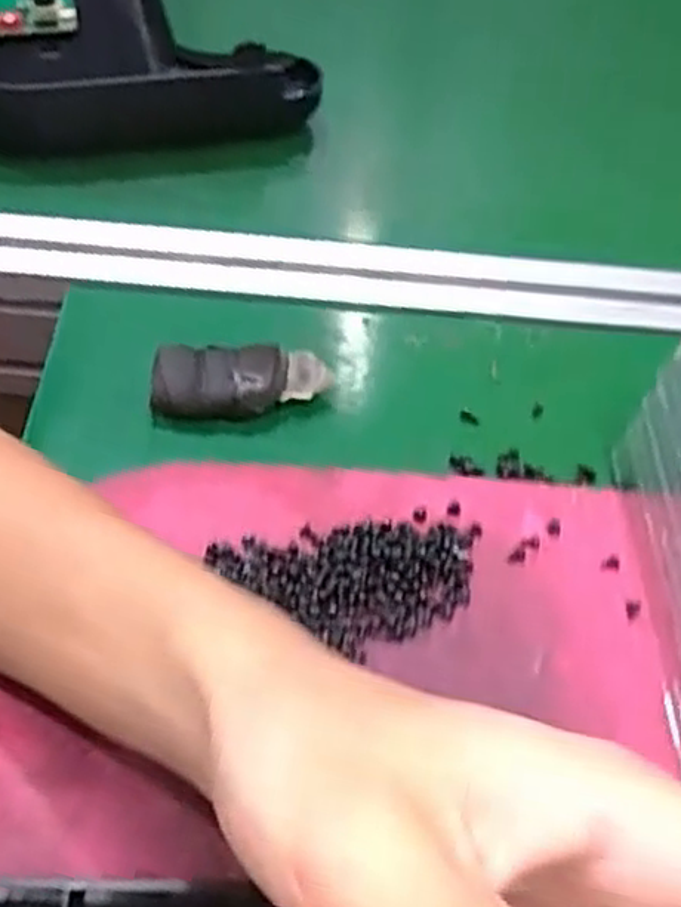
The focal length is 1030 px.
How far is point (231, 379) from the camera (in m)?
0.408
